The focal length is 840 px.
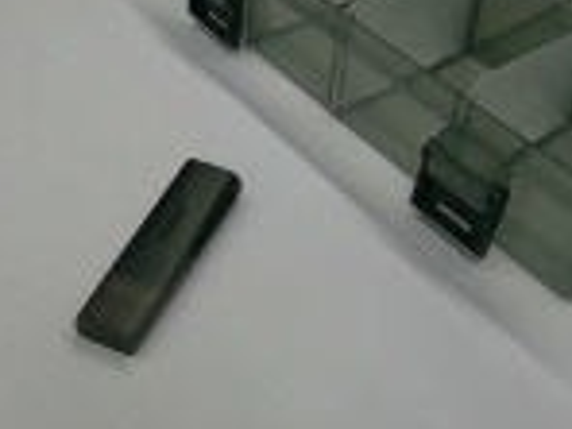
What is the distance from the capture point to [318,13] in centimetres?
25.4

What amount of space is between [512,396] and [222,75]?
0.145 m

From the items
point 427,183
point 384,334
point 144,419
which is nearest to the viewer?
point 144,419

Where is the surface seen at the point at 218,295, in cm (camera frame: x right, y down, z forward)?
(-1.7, 2.1, 22.2)

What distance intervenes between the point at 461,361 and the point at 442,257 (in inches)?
1.35

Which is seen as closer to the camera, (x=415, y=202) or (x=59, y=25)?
(x=415, y=202)

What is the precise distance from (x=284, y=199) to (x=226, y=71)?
0.064 meters

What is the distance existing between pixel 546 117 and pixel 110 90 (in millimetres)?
142

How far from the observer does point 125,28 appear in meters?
0.304

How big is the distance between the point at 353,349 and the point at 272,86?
0.353ft

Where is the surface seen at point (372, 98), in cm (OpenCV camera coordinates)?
(2.7, -3.6, 25.5)

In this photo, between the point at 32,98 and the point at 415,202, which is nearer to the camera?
the point at 415,202

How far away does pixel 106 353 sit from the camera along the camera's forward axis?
20.9 centimetres

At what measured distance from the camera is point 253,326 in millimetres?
217

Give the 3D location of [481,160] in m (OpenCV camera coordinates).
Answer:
(0.051, -0.014, 0.219)

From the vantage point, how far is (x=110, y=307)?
208 millimetres

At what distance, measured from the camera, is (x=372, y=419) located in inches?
7.90

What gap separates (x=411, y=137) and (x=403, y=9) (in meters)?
0.045

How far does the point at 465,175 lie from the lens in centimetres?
22.1

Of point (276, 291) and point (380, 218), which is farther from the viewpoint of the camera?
point (380, 218)

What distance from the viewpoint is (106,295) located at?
0.688ft

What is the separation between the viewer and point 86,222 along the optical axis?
0.237 meters

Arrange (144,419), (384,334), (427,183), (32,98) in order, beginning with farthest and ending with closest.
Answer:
(32,98)
(427,183)
(384,334)
(144,419)
